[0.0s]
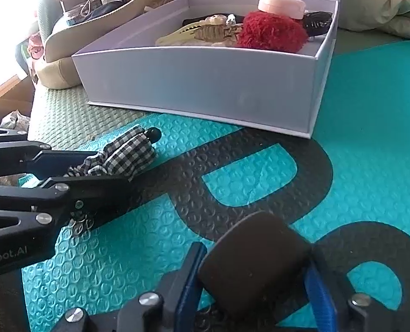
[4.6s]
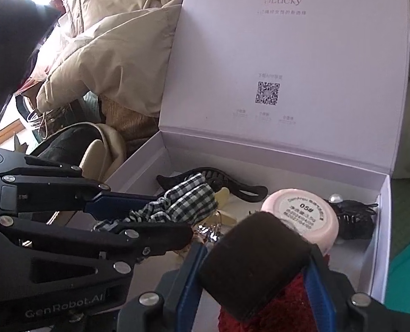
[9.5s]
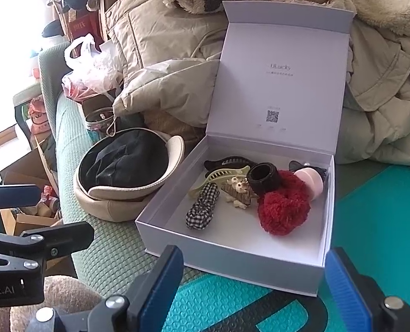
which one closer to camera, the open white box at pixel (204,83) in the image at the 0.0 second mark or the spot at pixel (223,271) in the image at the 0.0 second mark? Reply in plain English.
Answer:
Pretty sure it's the spot at pixel (223,271) in the image at the 0.0 second mark.
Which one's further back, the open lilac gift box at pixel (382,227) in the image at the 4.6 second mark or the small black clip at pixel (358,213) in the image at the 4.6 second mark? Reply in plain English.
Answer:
It's the small black clip.
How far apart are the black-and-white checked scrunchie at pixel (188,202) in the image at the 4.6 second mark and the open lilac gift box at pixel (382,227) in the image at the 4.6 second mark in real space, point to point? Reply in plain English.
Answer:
Close to 13.1 cm.
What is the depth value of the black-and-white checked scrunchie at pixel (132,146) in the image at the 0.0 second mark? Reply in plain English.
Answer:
It's roughly 15.8 cm from the lens.
